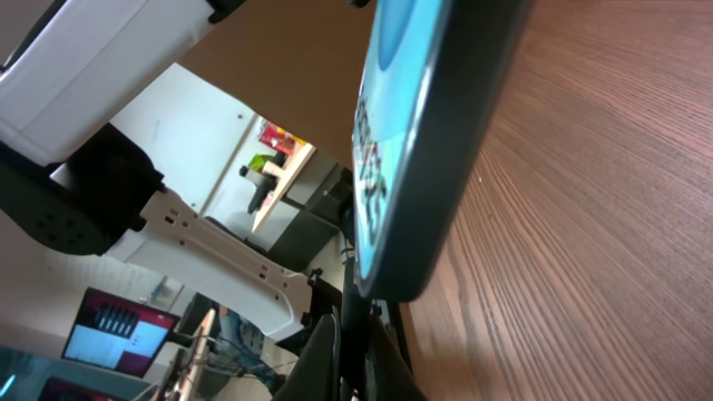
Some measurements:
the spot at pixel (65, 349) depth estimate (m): 1.33
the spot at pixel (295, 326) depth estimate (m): 0.38
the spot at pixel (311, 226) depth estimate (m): 2.75
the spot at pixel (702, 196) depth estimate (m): 0.27
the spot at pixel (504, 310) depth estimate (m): 0.37
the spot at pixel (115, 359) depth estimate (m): 1.37
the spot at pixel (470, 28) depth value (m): 0.03
